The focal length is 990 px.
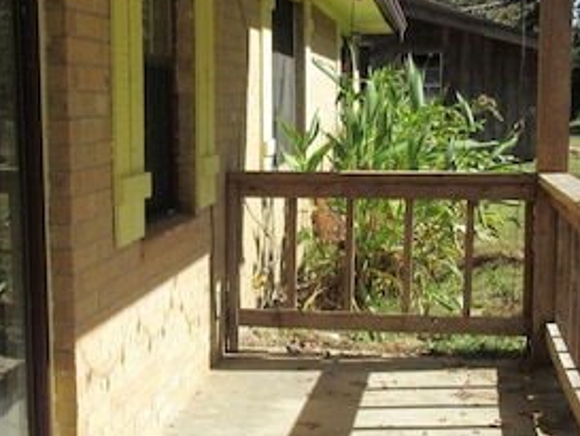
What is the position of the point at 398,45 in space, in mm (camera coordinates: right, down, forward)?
(1817, -2885, 16698)

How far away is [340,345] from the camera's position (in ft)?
19.7

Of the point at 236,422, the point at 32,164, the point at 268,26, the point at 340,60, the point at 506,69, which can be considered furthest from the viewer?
the point at 506,69

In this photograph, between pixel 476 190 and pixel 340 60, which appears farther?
pixel 340 60

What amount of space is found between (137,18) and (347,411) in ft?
6.82

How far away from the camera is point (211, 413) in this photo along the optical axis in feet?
15.1

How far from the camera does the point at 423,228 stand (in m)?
6.90

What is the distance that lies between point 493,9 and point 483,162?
85.6ft

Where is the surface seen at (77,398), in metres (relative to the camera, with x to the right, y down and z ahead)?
(-0.70, 0.60, 3.25)

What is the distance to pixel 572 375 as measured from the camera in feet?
13.8

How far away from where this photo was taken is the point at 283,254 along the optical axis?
733cm

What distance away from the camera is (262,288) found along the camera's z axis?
21.2 feet

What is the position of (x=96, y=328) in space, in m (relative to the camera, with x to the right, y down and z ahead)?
(-0.68, 0.39, 3.44)

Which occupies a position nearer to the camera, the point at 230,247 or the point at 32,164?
the point at 32,164

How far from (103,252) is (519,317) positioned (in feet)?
9.53

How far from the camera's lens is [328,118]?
1069cm

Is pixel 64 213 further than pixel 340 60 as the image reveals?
No

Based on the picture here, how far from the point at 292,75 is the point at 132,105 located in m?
4.79

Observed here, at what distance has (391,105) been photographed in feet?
23.6

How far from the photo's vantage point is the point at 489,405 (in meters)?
4.83

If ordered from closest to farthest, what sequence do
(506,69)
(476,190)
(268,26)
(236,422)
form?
(236,422) < (476,190) < (268,26) < (506,69)

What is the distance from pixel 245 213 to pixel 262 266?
0.59 metres

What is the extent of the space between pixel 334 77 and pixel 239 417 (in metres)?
4.19
